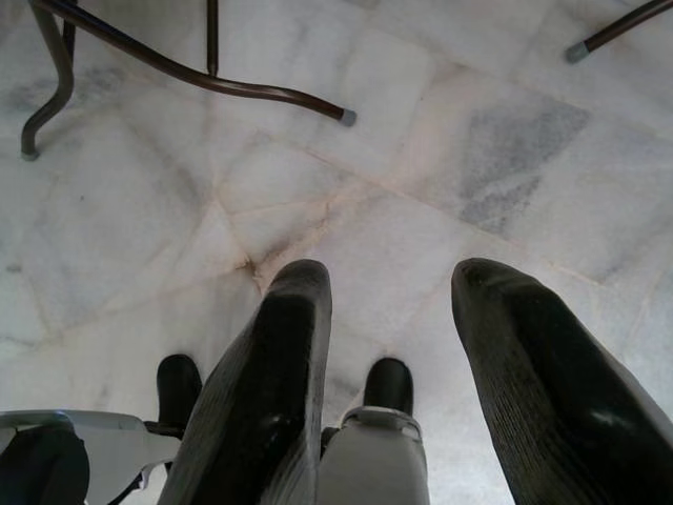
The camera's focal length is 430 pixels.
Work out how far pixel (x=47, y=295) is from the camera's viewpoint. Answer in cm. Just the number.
77.1
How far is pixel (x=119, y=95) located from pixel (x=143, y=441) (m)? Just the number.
0.697
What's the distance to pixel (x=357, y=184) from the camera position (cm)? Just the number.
71.9
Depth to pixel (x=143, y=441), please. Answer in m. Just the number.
0.455
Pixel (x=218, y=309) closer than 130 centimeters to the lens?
Yes
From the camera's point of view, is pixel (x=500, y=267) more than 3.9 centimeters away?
Yes
